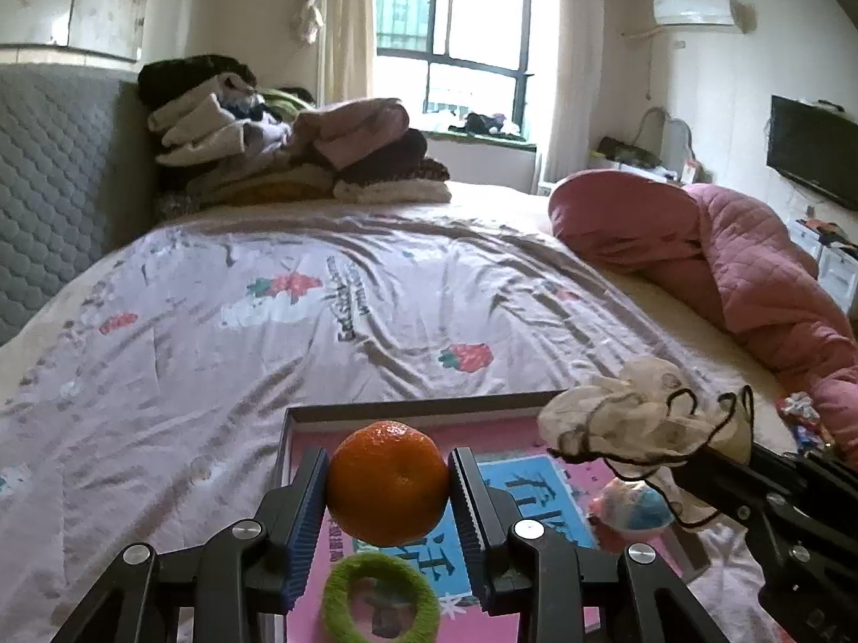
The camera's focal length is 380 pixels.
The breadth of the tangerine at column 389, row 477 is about 3.7 cm.
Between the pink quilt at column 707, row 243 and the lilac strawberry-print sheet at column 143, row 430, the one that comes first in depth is the lilac strawberry-print sheet.
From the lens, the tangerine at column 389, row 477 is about 10.4 cm away.
